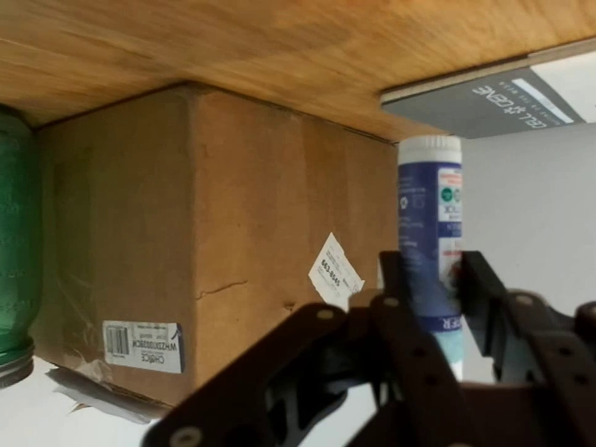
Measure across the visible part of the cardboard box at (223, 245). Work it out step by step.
Actual size ≈ 22.7 cm
Endpoints: (45, 241), (380, 250)
Size in the image = sqrt((380 - 45)^2 + (250 - 241)^2) = 335 px
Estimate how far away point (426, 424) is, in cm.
7.4
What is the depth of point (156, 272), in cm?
22.4
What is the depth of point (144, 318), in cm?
23.0
